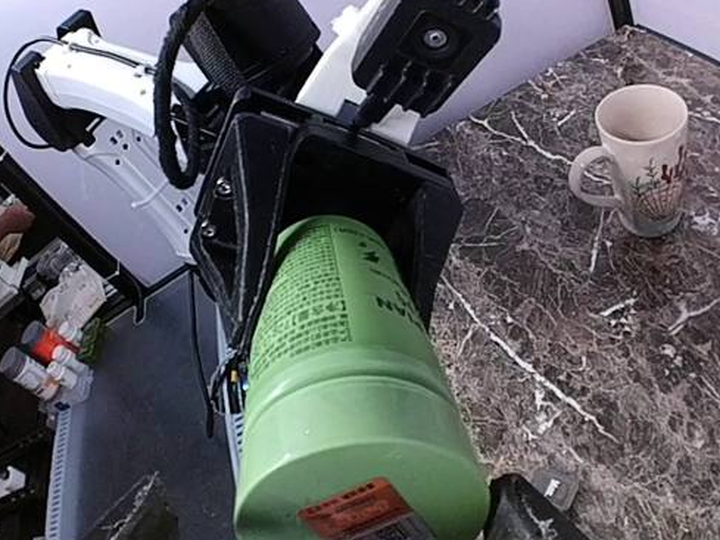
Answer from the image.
<question>Who is nearer to the camera, pixel [111, 258] or pixel [604, 315]?</question>
<answer>pixel [604, 315]</answer>
<question>depth from camera for pixel [377, 358]</question>
<answer>99 millimetres</answer>
<question>Depth check: which is nearer the camera, the cream mug @ [638, 159] or pixel [145, 374]?</question>
<answer>the cream mug @ [638, 159]</answer>
<question>Which would the camera see as farther away: pixel [340, 453] or pixel [582, 392]?</question>
<answer>pixel [582, 392]</answer>
